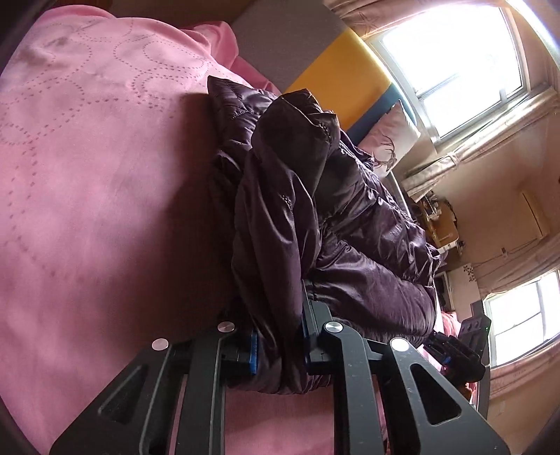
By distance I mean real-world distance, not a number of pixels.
Query: what is distance between point (173,162) and point (167,171)
Result: 12 mm.
Query: what is distance between point (303,330) and point (330,58)
[a] 1036 mm [b] 1574 mm
Result: a
Query: what is distance between point (447,119) and point (338,307)
[a] 439 mm [b] 953 mm [c] 203 mm [d] 2066 mm
Result: d
Query: Which is farther out, point (173,162) or point (303,330)?
[a] point (303,330) [b] point (173,162)
Result: b
Query: From the viewpoint of this shot, is point (167,171) under 90 mm away?
[a] No [b] Yes
Result: a
Query: Point (243,87) is how far from the camera?
[a] 640 mm [b] 360 mm [c] 1138 mm [d] 202 mm
Result: d
Query: please estimate depth for point (330,58)
[a] 693 mm [b] 1249 mm
Result: a
Query: Can you tell how far point (447,119) is from the camera?
[a] 592 mm [b] 1233 mm
Result: b
